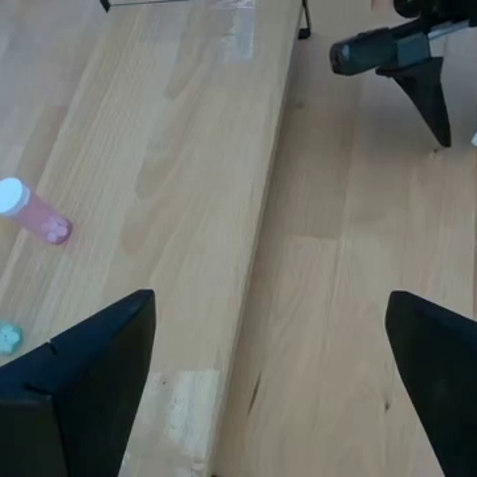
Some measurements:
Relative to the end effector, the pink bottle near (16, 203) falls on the left.
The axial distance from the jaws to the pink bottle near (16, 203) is 17.8 cm.
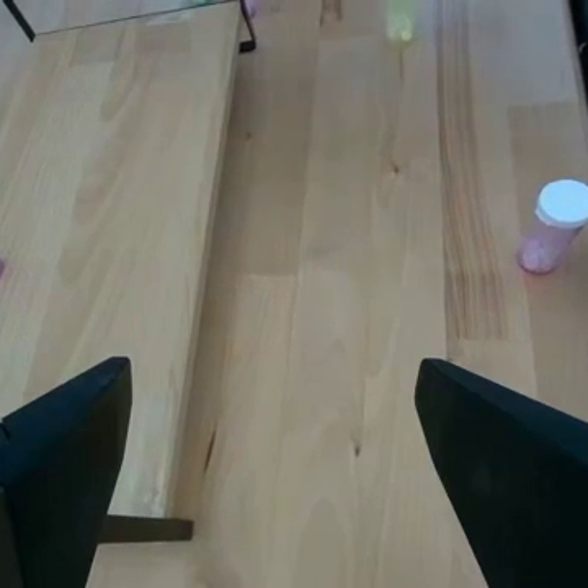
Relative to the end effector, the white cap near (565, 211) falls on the right.
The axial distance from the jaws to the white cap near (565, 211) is 17.3 cm.
